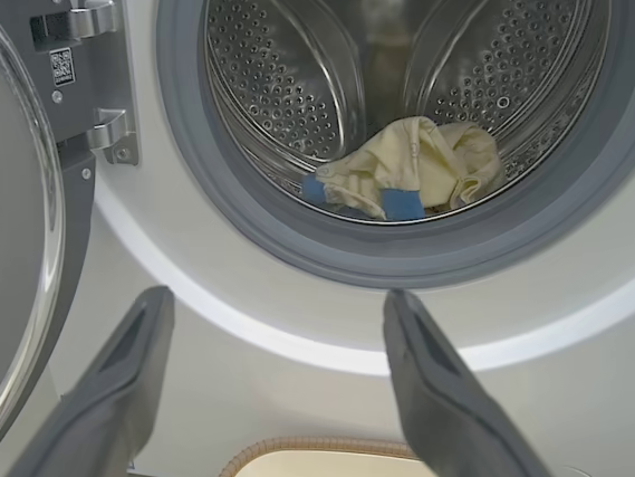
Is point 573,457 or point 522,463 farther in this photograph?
point 573,457

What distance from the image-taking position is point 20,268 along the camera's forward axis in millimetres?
255

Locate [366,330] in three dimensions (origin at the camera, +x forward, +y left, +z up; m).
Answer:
(0.447, -0.039, -0.073)

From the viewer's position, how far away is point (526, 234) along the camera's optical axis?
1.324 feet

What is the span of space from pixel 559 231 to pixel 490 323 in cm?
9.2

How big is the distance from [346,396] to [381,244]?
0.133 meters

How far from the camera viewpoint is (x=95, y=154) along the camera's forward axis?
35.8cm

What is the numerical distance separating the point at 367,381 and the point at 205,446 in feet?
0.567

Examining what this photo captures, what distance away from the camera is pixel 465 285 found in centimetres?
43.3

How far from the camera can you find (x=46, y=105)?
30.1 cm

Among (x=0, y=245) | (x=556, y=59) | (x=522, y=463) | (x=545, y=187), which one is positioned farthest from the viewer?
(x=556, y=59)

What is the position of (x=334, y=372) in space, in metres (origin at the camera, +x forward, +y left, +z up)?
(0.455, -0.013, -0.109)

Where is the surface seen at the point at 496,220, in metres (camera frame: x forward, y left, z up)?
(0.422, -0.133, 0.013)

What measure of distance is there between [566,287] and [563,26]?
0.376 metres

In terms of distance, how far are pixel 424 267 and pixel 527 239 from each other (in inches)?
2.92

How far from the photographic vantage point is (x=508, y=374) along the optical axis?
451mm

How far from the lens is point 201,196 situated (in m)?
0.377

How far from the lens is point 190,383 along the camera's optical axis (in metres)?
0.467

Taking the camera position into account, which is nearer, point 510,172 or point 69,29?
point 69,29

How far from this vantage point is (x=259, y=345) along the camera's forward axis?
1.444 ft

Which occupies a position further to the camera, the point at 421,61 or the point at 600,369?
the point at 421,61

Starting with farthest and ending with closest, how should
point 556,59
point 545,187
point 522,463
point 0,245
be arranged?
point 556,59 → point 545,187 → point 0,245 → point 522,463

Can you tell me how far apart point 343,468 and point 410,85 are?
1.478 feet
